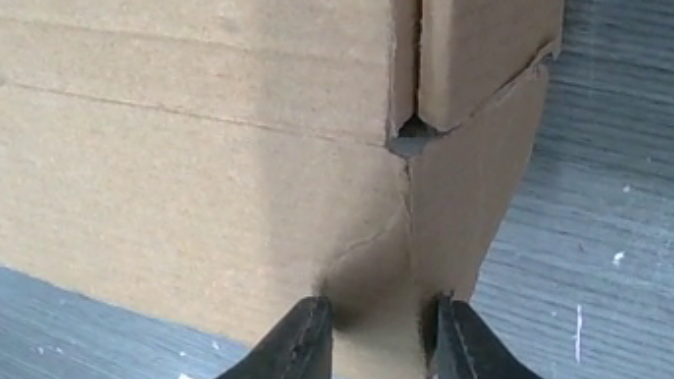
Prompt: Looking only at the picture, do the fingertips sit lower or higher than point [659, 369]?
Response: Higher.

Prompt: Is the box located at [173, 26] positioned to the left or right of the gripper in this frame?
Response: Left.

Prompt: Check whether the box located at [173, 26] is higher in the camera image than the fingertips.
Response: Yes.

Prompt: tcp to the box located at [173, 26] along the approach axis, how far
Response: Approximately 3.4 cm.

